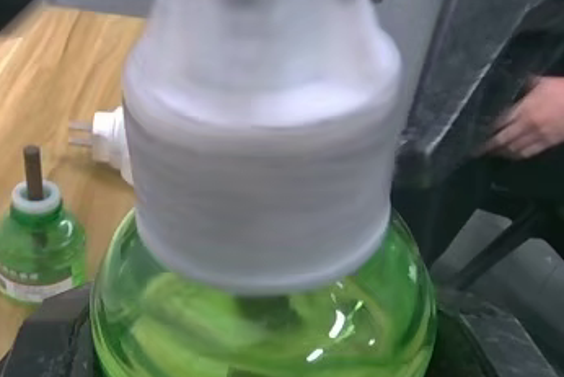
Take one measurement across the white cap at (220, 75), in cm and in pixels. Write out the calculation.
Real span ≈ 2.5 cm
Endpoints: (124, 75), (400, 75)
Apparent span = 400 − 124 = 276 px
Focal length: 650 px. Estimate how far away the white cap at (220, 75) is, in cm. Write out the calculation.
Depth = focal length × real span / apparent span = 650 × 2.5 / 276 = 5.9 cm
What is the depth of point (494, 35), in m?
0.068
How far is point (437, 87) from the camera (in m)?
0.070
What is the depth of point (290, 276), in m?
0.061
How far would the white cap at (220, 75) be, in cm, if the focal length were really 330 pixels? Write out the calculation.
Depth = focal length × real span / apparent span = 330 × 2.5 / 276 = 3.0 cm
